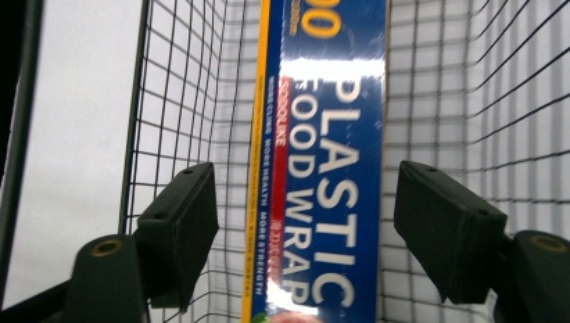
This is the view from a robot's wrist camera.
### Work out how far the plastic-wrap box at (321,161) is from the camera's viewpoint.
It's roughly 111 mm from the lens.

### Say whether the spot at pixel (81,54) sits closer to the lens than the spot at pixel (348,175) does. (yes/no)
No.

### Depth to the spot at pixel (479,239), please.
About 66 mm.

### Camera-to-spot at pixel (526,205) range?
It's 141 mm away.

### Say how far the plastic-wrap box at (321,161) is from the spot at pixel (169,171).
Close to 128 mm.

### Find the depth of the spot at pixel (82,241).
Roughly 216 mm from the viewpoint.

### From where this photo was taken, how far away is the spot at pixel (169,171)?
About 201 mm from the camera.

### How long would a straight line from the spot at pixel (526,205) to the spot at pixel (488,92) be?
I get 57 mm.

